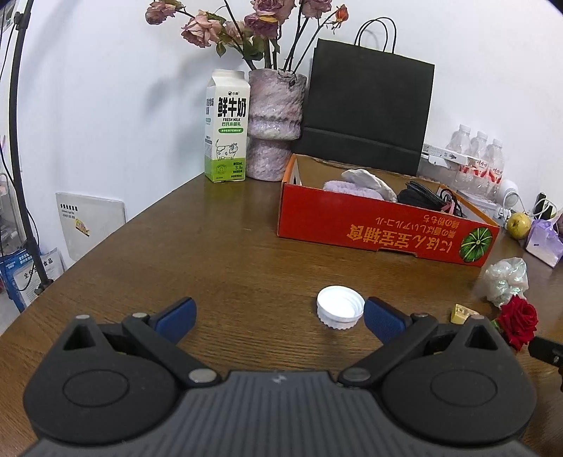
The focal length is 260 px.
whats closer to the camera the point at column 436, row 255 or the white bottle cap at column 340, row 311 The white bottle cap at column 340, row 311 is in front.
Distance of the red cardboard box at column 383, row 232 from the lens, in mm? About 310 mm.
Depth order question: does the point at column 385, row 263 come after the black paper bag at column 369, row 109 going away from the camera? no
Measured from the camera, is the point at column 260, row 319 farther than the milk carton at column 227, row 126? no
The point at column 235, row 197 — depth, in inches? It's 17.6 in away.
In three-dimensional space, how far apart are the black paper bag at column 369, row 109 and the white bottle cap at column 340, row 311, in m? It's about 0.432 m.
